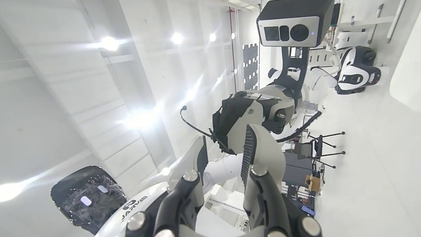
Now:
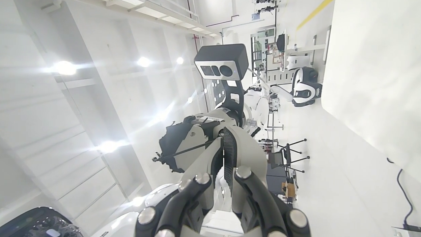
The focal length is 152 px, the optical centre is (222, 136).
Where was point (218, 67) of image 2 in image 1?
[290, 27]
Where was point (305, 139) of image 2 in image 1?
[343, 132]
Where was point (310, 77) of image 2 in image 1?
[365, 58]
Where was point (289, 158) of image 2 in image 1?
[319, 151]
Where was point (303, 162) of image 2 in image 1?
[336, 157]
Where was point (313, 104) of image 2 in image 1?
[361, 92]
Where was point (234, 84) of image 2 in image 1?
[299, 55]
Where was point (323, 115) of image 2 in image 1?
[372, 107]
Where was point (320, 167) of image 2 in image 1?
[356, 166]
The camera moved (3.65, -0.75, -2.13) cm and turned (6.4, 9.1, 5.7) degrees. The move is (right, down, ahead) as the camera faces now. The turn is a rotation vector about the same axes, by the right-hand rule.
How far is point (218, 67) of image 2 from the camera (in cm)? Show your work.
In image 1: (290, 27)
Lens distortion: small
Without the rotation = (290, 27) rotated by (-6.4, -9.1, -5.7) degrees = (250, 51)
Disparity in x = 250 - 218 = 32 px
Pixels from centre = 250 - 222 = 28 px
Depth = (focal length * move right - pixels from centre * move ahead) / disparity = (152 * 3.65 - 28 * (-2.13)) / 32 = (554.8 - (-59.64)) / 32 = 614.44 / 32 = 19.2 cm
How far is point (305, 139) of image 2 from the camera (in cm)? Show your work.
In image 1: (343, 132)
Lens distortion: small
Without the rotation = (343, 132) rotated by (-6.4, -9.1, -5.7) degrees = (308, 139)
Disparity in x = 308 - 305 = 3 px, too small to triangulate
Estimated depth ≈ 323.0 cm
